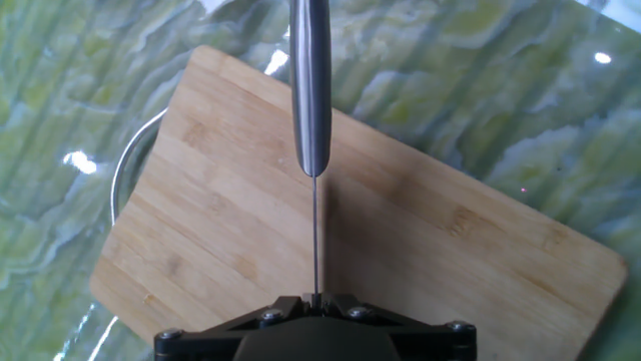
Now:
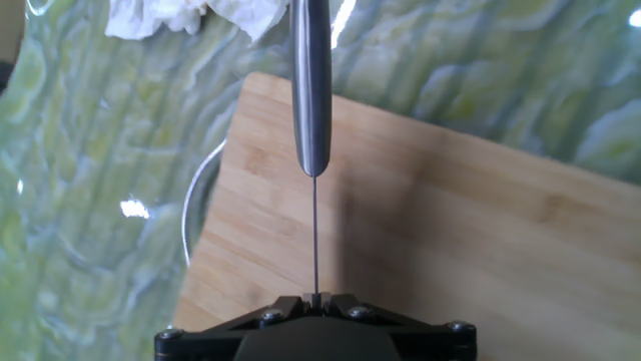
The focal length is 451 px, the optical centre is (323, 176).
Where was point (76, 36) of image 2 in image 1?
out of view
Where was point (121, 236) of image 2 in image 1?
[49, 187]
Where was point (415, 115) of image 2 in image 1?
[354, 114]
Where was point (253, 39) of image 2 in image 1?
[208, 12]
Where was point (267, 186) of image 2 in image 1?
[202, 160]
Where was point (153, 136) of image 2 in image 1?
[94, 93]
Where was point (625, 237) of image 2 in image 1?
[518, 254]
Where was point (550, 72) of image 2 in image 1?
[480, 93]
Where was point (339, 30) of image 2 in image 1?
hidden
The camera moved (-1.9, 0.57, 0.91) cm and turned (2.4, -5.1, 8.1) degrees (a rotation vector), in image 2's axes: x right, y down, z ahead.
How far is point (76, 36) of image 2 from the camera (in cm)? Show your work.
In image 1: out of view, so can't triangulate
Depth by eye ≈ 46.3 cm
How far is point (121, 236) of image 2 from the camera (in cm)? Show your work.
In image 1: (49, 187)
Lens distortion: small
Without the rotation = (49, 187) rotated by (-2.4, 5.1, -8.1) degrees = (106, 239)
Shift in x = 106 - 121 = -15 px
Pixels from centre = 106 - 323 = -217 px
Depth = (focal length × move right - pixels from centre × move ahead) / shift = (451 × (-1.9) - (-217) × 0.91) / (-15) = (-856.9 - (-197.47)) / (-15) = -659.43 / (-15) = 44.0 cm
